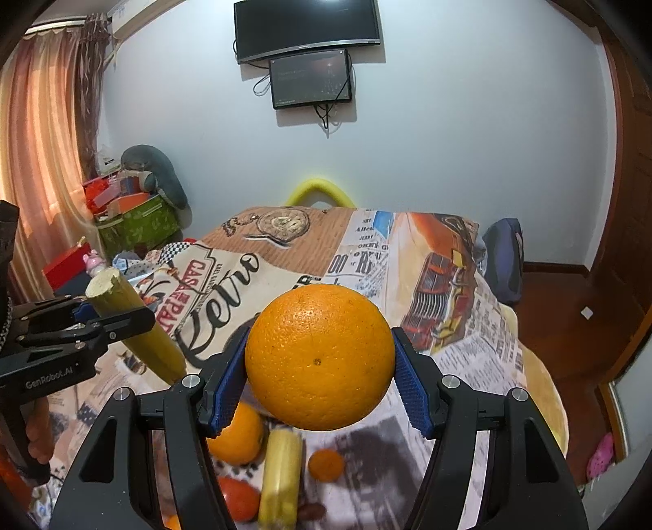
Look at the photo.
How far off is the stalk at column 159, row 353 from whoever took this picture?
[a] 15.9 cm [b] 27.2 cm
a
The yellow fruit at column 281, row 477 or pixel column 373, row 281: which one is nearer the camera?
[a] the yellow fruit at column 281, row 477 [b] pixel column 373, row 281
a
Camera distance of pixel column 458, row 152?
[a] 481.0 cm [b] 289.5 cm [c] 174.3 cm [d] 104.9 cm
d
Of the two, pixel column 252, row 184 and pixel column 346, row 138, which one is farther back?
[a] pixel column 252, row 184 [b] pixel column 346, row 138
a
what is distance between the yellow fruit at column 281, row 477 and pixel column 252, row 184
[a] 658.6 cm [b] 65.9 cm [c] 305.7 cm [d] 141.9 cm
d
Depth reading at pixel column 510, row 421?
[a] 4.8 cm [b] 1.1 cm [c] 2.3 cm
a
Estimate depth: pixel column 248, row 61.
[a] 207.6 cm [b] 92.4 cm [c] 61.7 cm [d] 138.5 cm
b
